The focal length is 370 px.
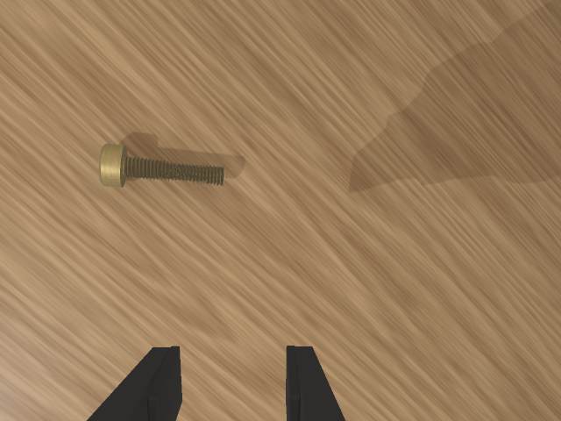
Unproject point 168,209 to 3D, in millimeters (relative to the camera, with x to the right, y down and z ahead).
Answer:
(-65, -1, 216)

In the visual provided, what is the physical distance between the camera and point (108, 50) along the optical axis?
0.700 feet

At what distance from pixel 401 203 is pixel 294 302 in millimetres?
100

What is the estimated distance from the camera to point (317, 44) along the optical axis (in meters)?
0.25

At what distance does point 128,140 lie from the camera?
0.699 feet

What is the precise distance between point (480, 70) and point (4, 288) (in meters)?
0.34

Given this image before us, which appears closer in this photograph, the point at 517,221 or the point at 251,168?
the point at 251,168

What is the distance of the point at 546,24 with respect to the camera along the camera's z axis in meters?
0.30

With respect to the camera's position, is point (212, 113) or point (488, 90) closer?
point (212, 113)

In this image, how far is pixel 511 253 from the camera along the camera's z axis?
0.913 ft

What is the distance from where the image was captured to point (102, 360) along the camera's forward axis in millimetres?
202

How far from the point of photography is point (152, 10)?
0.22 meters

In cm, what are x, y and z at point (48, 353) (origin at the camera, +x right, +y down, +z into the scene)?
(-12.2, 7.6, 19.6)

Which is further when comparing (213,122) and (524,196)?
(524,196)

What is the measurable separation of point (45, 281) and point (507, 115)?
1.092ft

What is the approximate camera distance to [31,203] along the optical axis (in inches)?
7.80

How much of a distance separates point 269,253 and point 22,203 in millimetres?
138
